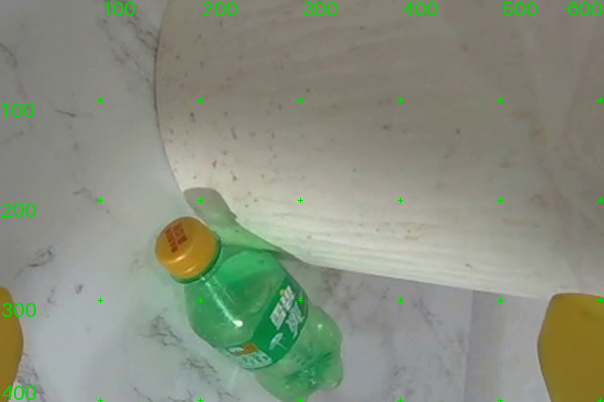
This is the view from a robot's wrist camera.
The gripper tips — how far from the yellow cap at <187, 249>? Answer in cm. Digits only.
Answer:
20.5
